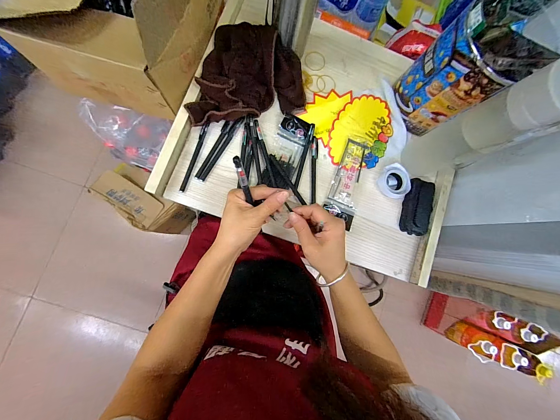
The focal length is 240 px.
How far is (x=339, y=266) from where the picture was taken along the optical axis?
1.149 ft

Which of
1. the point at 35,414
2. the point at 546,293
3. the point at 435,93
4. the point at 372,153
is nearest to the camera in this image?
the point at 435,93

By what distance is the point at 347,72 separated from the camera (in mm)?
486

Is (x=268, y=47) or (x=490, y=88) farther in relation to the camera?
(x=268, y=47)

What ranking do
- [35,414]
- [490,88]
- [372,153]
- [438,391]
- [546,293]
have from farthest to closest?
[438,391] > [35,414] > [546,293] > [372,153] > [490,88]

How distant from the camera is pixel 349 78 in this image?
1.591 ft

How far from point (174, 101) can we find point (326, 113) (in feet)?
0.92

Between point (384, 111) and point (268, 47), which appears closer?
point (268, 47)

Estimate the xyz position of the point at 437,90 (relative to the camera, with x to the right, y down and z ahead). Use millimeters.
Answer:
(250, -190, 381)

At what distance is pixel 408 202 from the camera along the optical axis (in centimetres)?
46.3

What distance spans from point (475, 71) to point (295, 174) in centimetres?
29.3

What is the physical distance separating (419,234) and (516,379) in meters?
0.98

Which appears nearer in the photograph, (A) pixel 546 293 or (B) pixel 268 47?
(B) pixel 268 47

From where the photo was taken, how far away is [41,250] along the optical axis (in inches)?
37.85

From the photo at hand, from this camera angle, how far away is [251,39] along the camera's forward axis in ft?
1.32

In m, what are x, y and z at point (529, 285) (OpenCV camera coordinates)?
(0.575, 0.173, 0.552)

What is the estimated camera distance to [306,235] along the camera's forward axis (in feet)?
1.12

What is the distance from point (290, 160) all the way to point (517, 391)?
4.301ft

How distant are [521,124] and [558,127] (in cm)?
3.1

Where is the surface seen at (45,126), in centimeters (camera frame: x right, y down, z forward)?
(-95.6, -33.9, 97.6)

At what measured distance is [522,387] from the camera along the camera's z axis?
910mm

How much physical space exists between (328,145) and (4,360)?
1.41m

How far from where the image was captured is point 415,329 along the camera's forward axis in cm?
115.3
